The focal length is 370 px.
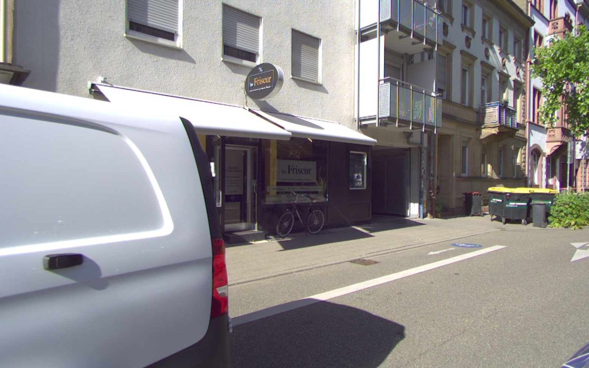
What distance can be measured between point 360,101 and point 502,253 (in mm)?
5870

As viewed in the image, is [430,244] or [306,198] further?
[306,198]

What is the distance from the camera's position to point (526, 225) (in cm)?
1411

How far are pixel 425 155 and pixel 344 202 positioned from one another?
518cm

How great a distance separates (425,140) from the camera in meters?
15.1

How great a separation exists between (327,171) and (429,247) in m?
3.59

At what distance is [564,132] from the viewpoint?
26111mm

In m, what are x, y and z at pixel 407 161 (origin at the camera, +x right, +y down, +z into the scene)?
(4.58, -0.89, 15.32)

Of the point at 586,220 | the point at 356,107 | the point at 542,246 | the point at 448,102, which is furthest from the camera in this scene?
the point at 448,102

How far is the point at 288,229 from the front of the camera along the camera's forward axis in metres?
10.1

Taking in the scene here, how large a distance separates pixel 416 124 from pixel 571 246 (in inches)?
214

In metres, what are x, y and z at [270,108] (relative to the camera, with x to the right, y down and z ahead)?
(-0.63, -1.92, 9.81)

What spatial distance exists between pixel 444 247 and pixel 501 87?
1502 centimetres

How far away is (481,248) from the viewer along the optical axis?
30.1ft

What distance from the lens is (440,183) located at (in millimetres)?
17346

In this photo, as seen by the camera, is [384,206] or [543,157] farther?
[543,157]

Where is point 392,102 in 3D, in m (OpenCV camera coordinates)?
(2.92, -2.33, 11.22)

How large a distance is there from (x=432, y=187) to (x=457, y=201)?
7.60 feet

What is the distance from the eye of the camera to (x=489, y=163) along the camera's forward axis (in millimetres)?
20027

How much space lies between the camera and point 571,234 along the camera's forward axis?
11.8 meters

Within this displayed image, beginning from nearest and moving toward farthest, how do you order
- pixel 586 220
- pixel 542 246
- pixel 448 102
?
pixel 542 246, pixel 586 220, pixel 448 102

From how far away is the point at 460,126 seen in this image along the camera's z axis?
1728 centimetres
